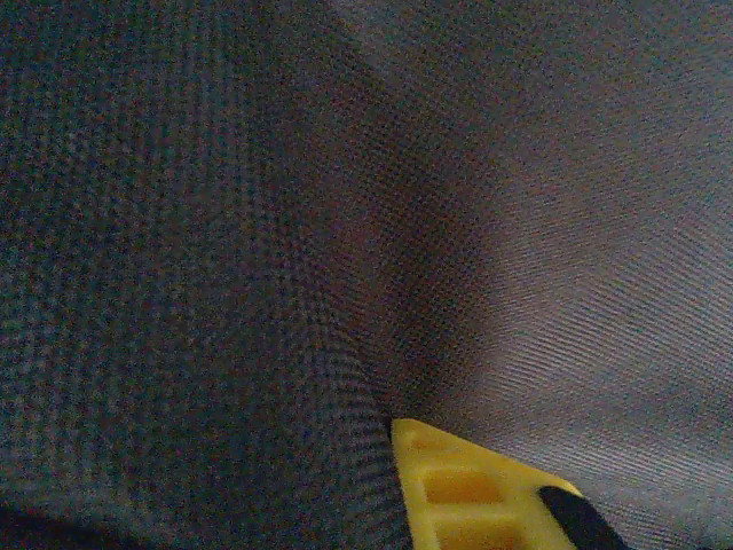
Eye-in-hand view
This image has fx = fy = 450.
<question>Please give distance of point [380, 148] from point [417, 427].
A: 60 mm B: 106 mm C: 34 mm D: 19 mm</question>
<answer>A</answer>
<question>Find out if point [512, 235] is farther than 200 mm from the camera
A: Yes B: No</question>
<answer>B</answer>
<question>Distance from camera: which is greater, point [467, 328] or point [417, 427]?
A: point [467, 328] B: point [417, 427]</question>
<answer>A</answer>
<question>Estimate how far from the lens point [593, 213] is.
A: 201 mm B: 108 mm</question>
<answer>B</answer>
